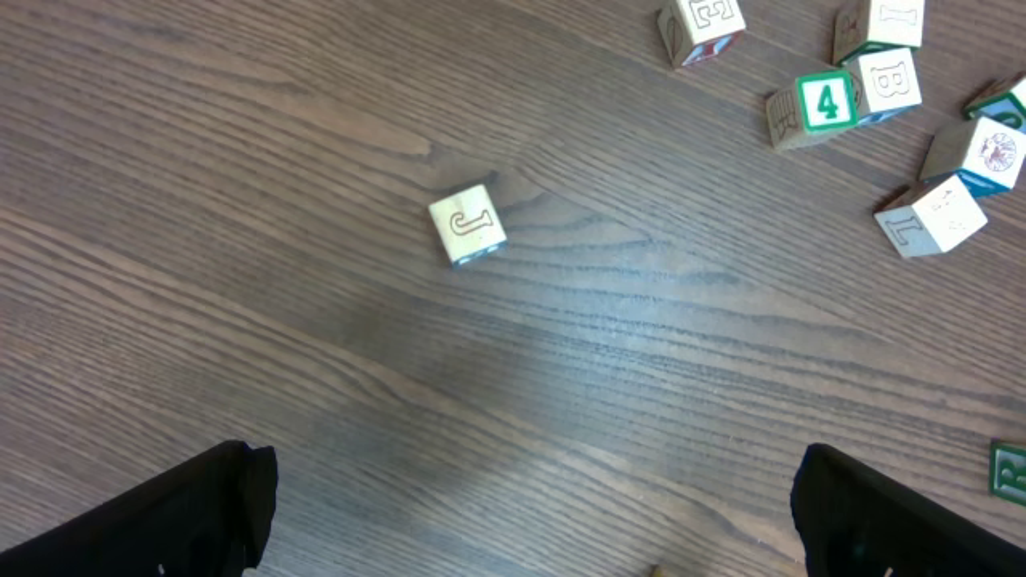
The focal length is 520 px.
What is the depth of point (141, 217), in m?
0.276
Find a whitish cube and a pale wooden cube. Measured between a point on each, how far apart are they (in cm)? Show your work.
Whitish cube: pixel (877, 24), depth ≈ 27.1 cm
Pale wooden cube: pixel (465, 215), depth ≈ 25.6 cm
Difference across the image ≈ 23.9 cm
Depth difference = 27.1 − 25.6 = 1.5 cm
Total distance = √(difference across the image² + depth difference²) = √(23.9² + 1.5²) = 23.9 cm
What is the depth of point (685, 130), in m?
0.295
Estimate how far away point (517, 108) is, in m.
0.290
